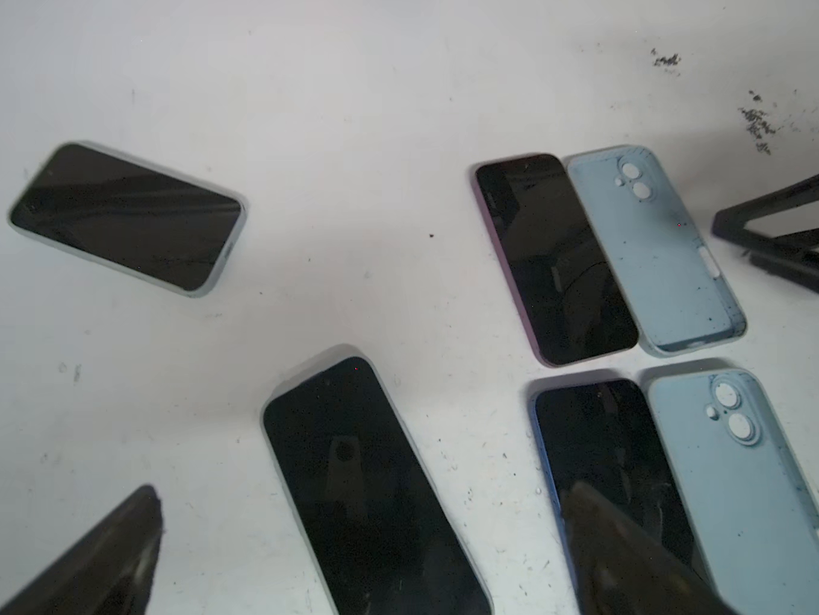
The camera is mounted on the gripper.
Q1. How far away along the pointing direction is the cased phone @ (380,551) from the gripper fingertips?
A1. 6.7 cm

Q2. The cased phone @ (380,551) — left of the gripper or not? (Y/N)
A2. N

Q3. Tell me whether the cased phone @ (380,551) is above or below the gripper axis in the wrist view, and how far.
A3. down by 13.2 cm

